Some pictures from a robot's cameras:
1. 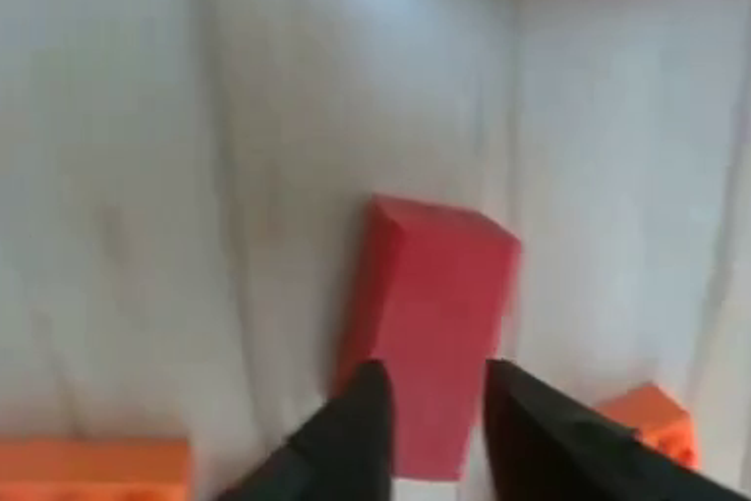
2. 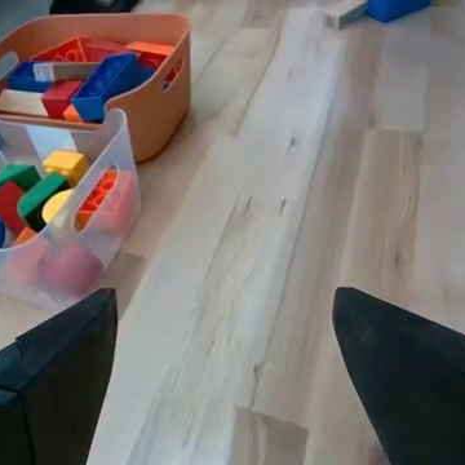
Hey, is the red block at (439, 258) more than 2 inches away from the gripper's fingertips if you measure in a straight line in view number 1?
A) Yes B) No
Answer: B
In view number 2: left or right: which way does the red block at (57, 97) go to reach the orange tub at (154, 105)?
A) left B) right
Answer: B
